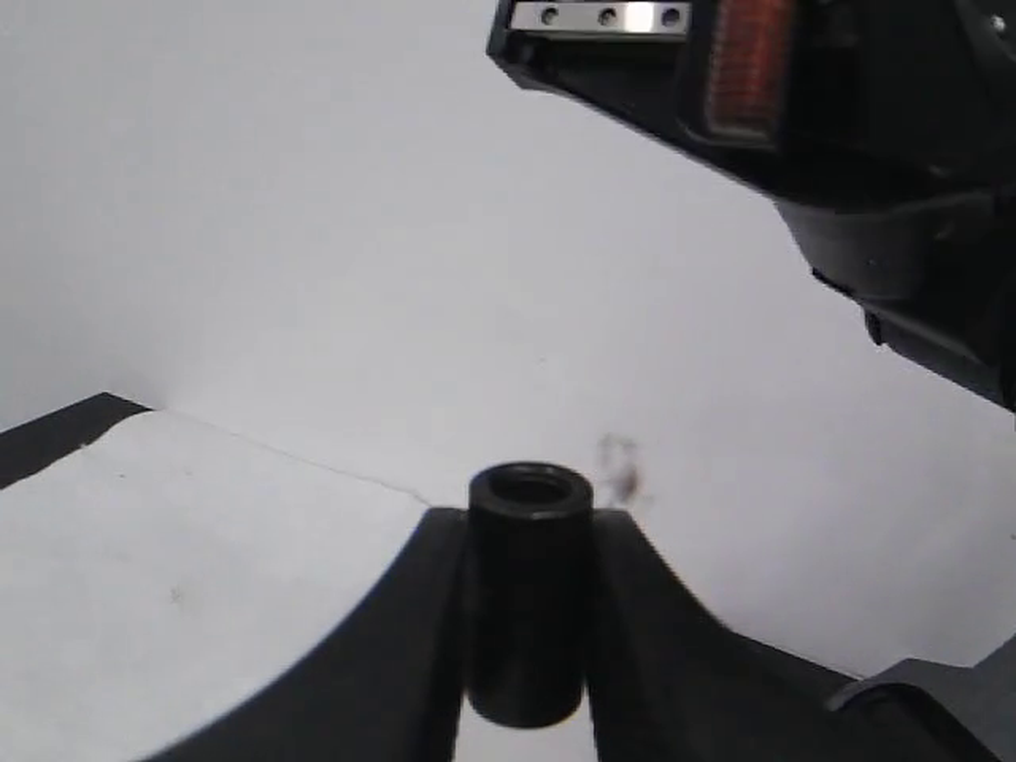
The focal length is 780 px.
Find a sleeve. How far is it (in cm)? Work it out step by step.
Pixel: (529, 619)
Edge pixels: (531, 462), (531, 727)
Size in pixels = 727 - 462 = 265 px
Physical size ~ 3.6 cm
Depth = focal length * physical size / size in pixels = 780 * 3.6 / 265 = 10.6 cm
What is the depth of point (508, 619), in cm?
10.4
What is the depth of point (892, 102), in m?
0.13
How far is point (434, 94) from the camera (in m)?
0.60
